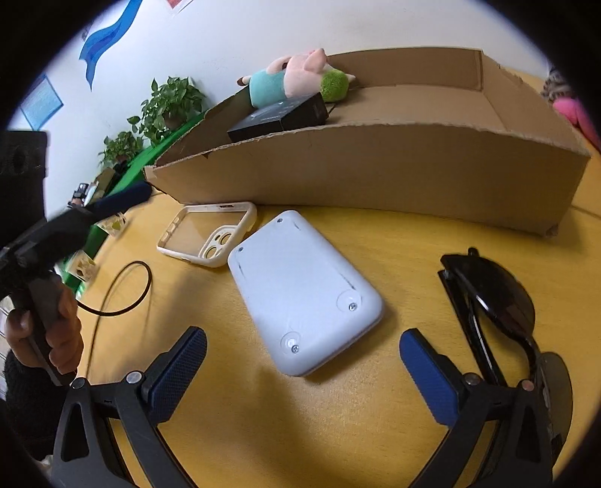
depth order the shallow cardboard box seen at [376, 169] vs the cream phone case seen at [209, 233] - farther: The cream phone case.
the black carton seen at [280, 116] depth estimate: 22 centimetres.
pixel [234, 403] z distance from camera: 12 centimetres.
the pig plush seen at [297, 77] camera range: 28 centimetres.
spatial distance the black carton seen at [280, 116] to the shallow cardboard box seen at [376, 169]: 16 centimetres.
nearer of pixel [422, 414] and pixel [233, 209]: Pixel [422, 414].
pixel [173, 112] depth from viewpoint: 90 centimetres.
